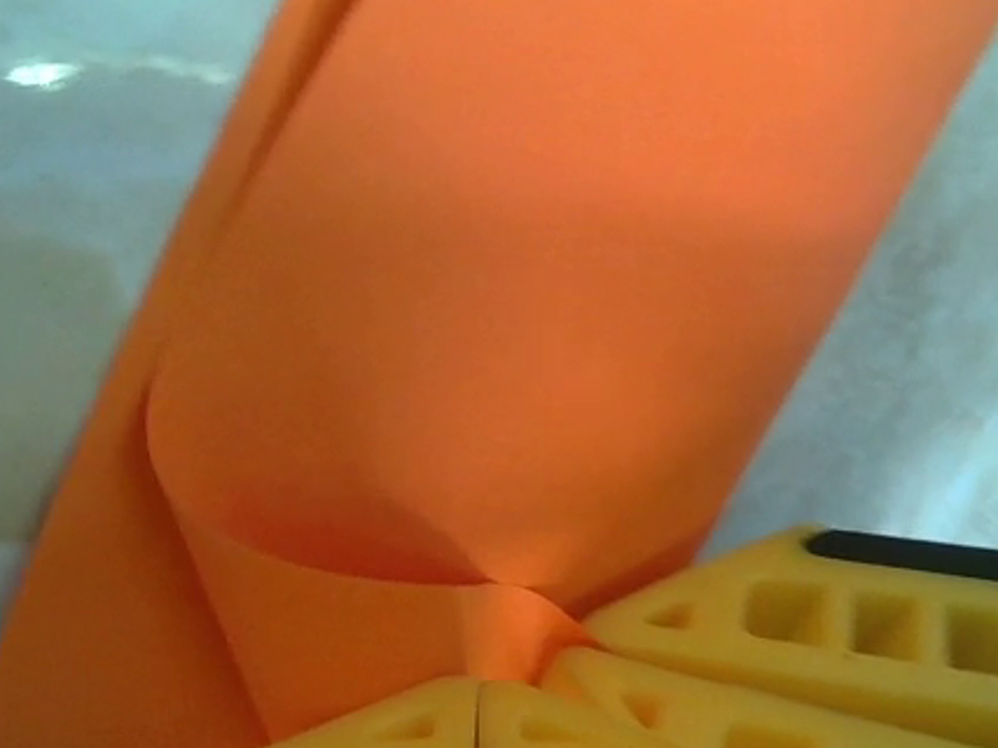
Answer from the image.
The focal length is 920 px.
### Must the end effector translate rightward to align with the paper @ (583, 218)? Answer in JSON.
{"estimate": true}

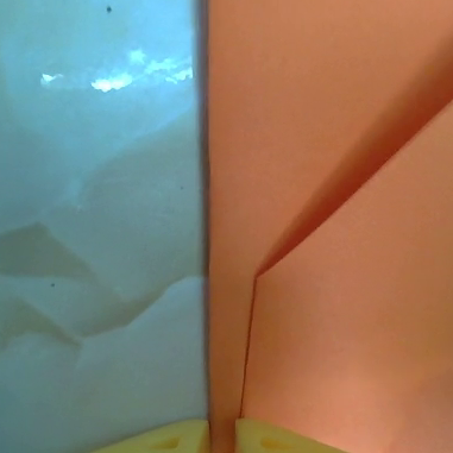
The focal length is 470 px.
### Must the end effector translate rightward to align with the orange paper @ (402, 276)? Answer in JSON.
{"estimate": true}

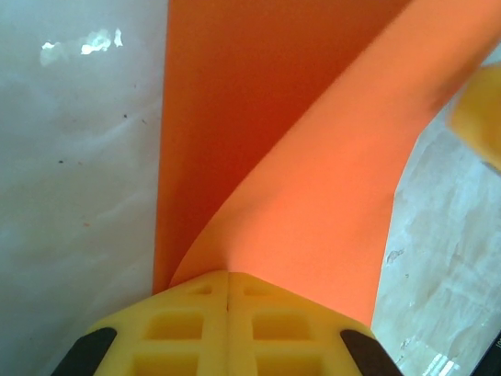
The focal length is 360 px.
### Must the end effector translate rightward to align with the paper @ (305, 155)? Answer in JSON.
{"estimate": true}

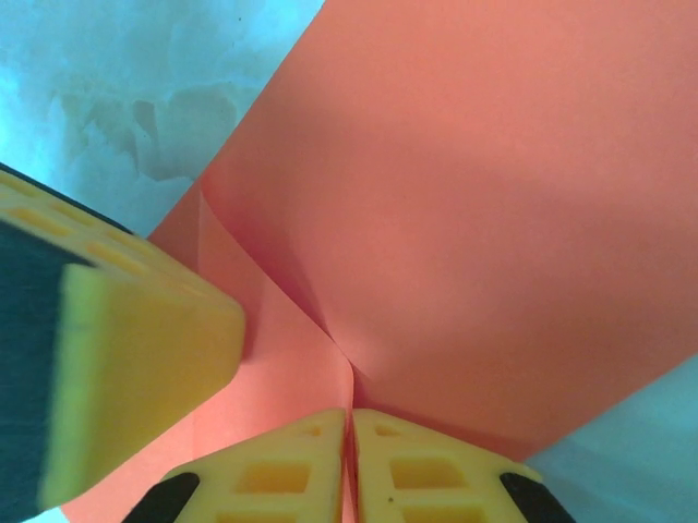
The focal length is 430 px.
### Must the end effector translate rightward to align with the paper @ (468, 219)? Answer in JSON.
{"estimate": true}

